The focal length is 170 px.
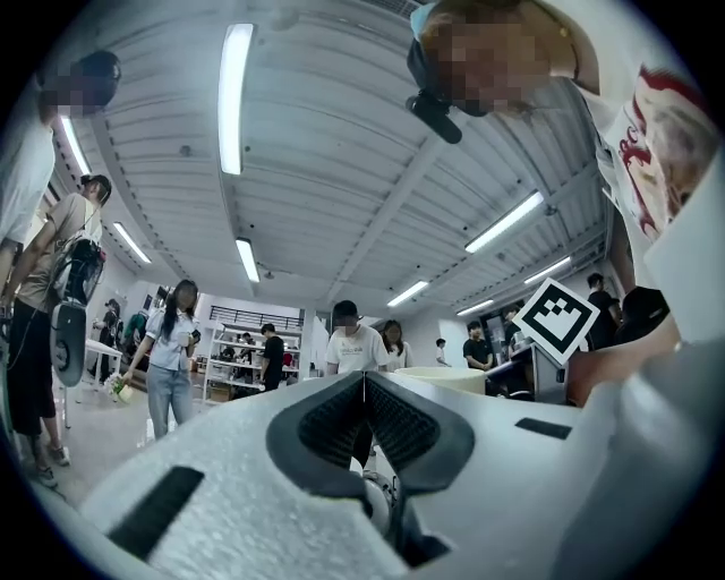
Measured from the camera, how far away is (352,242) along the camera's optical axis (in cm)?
267.1

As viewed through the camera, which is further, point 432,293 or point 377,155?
point 432,293

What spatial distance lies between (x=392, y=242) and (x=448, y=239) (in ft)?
3.056

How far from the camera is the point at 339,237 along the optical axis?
2550mm

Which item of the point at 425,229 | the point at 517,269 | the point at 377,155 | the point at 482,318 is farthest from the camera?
the point at 482,318

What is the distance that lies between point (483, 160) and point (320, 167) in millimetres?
1807

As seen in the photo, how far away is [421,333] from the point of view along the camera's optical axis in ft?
16.449

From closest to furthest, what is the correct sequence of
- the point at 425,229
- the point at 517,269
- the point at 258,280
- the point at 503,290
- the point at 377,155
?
the point at 377,155
the point at 425,229
the point at 258,280
the point at 517,269
the point at 503,290

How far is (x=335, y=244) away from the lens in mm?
2686

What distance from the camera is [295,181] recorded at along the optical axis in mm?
1673

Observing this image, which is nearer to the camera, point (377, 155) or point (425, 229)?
point (377, 155)

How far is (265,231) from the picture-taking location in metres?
2.305

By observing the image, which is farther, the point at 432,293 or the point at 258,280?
the point at 432,293

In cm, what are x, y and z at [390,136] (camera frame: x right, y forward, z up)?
(25.2, 129.9, 146.0)

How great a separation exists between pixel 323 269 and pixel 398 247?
1.498 metres

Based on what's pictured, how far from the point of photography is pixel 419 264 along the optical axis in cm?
321.6

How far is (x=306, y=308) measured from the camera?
4.369m

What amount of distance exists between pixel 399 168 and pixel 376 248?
1.354 meters

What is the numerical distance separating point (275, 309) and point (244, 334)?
2.940 m

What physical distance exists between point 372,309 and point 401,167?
12.918ft

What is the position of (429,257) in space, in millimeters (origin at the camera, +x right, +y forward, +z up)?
(1229, 3033, 586)

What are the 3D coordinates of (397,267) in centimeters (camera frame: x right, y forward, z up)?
(65.5, 331.0, 42.0)

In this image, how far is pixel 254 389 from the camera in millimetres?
3321
